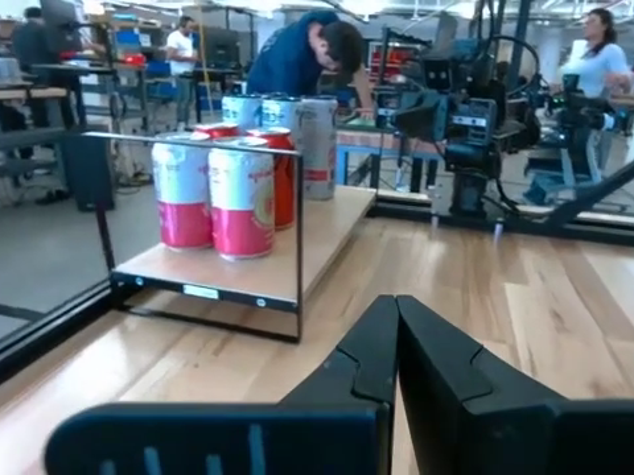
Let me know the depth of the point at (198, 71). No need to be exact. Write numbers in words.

four hundred sixty-two centimetres

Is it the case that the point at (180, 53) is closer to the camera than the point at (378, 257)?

no

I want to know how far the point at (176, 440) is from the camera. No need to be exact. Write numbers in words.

four centimetres

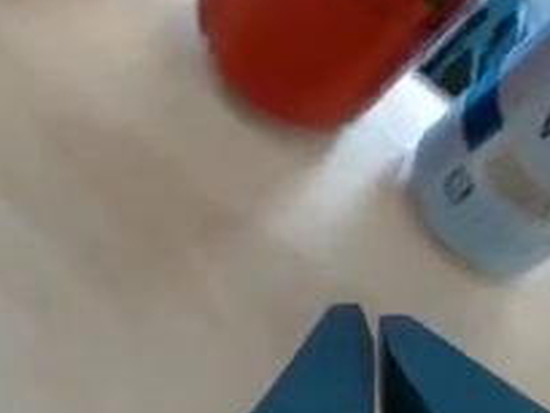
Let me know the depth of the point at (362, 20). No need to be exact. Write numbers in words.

twenty-two centimetres

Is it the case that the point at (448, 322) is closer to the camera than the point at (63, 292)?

no

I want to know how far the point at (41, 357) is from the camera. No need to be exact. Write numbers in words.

twenty-one centimetres

